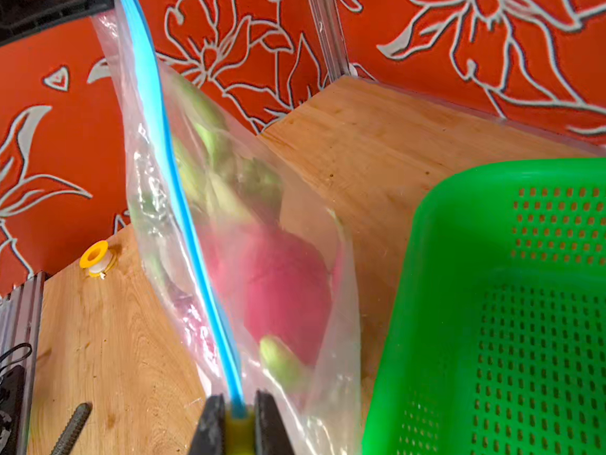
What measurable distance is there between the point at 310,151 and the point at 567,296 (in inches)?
14.93

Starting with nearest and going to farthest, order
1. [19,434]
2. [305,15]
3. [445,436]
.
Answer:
[445,436] < [19,434] < [305,15]

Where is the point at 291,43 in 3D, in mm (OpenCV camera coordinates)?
(-29, -347, 708)

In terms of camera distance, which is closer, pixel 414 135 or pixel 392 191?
pixel 392 191

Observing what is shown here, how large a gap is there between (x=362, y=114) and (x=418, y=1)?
0.167 metres

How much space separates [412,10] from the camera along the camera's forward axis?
1.833 feet

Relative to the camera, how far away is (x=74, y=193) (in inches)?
23.81

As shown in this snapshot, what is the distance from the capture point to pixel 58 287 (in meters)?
0.577

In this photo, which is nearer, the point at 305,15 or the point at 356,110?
the point at 356,110

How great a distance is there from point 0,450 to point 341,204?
20.36 inches

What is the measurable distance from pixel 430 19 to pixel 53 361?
716 millimetres

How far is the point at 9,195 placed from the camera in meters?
0.546

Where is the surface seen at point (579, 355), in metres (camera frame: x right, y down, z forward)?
(0.205, 0.090, 0.315)

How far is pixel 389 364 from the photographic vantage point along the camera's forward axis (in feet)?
0.828

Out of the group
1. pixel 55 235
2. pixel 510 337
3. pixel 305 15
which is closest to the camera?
pixel 510 337

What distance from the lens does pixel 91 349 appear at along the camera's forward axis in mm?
462

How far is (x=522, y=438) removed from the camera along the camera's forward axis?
0.289 meters

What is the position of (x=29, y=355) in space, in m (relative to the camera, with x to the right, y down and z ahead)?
(-0.424, 0.186, 0.490)

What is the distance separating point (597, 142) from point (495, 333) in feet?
0.890

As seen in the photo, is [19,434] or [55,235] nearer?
[19,434]

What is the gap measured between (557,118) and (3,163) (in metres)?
0.810

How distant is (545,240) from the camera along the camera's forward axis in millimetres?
347

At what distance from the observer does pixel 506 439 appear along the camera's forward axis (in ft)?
0.952
